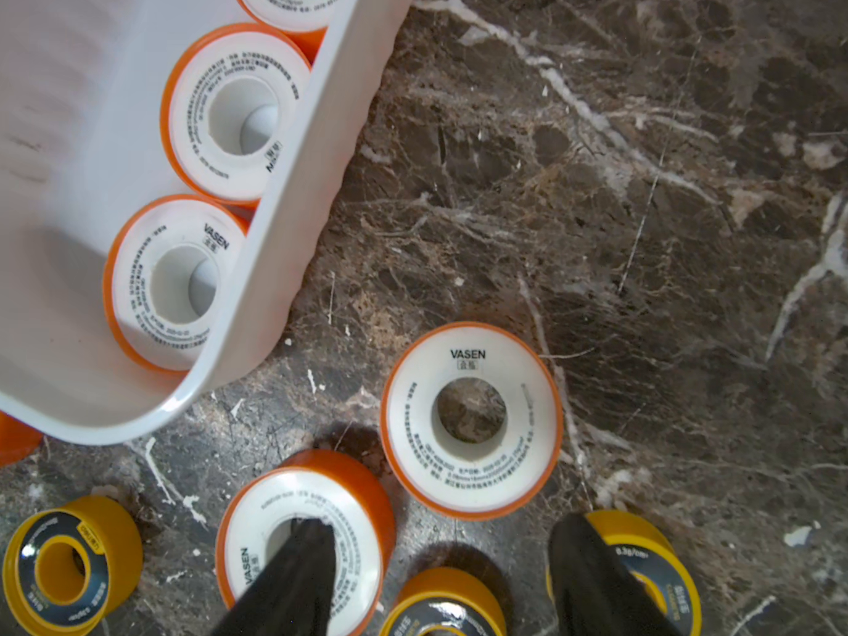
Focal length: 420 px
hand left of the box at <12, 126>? no
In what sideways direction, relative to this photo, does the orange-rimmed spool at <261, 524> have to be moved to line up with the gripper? right
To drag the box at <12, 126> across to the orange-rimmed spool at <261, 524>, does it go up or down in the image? down
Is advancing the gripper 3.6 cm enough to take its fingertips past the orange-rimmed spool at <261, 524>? no
